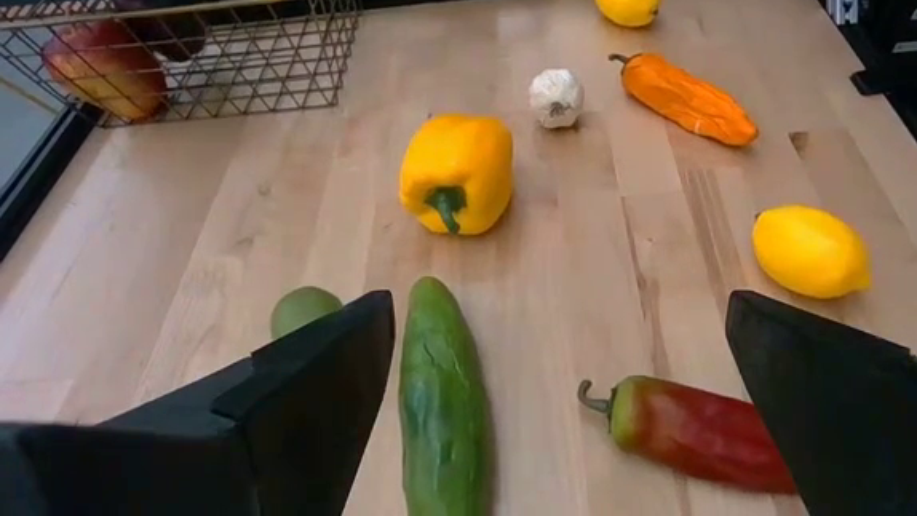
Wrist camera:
If the long red pepper @ [694, 428] were knocked straight sideways toward the farther of the photo's left and right edges, which edge would it head for, right or left? Answer: left
If the cucumber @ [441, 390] and the long red pepper @ [694, 428] were packed into a tray keeping their left-to-right order from the photo, which end would the cucumber go in, left or right? Answer: left
From the camera's view, if a tape measure were pulled out from the yellow pepper @ [456, 182] to reach the gripper, which way would it extend, right or left? Answer: right
If the robot pushed the green round fruit @ [307, 302] sideways toward the yellow pepper @ [456, 182], would it push to the left or right, as seen by the camera? Answer: right
Rotate this image 180 degrees: would the yellow pepper @ [456, 182] then appear lower than the cucumber? Answer: yes
In a left-to-right mirrored copy of this picture, which half holds the green round fruit @ [307, 302]: left or right? Answer: right
